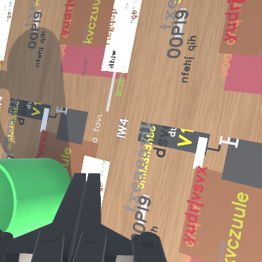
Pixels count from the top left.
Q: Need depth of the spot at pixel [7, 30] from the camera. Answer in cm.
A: 34.9 cm, roughly.
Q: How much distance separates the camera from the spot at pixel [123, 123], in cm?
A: 27.6 cm or so.
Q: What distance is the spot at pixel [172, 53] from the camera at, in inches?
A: Maybe 10.3 in.
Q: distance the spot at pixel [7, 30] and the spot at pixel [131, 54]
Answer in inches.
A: 7.0 in or so.
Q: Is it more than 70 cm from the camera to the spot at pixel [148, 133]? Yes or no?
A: no
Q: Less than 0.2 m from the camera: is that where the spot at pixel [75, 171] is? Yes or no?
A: no
